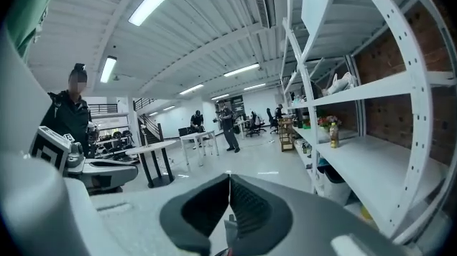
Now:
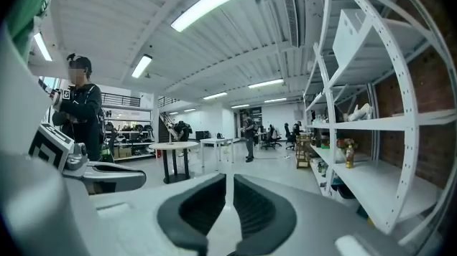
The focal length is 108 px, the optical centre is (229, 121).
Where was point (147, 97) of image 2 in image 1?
[123, 101]
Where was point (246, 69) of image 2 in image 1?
[219, 57]
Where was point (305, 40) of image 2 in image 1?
[275, 19]
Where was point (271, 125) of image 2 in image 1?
[253, 112]
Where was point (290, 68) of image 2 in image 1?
[265, 51]
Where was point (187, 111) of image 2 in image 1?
[166, 109]
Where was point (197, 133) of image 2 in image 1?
[180, 130]
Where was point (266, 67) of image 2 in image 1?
[240, 53]
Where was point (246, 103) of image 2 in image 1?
[225, 93]
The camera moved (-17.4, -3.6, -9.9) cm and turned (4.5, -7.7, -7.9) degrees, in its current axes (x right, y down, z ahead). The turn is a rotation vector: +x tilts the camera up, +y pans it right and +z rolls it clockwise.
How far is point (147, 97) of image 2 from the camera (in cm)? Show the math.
Same point in image 1: (123, 101)
Lens distortion: too large to triangulate
Depth by eye: about 643.3 cm
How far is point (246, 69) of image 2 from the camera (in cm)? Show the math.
Same point in image 1: (219, 57)
Lens distortion: too large to triangulate
Depth by eye: about 323.8 cm
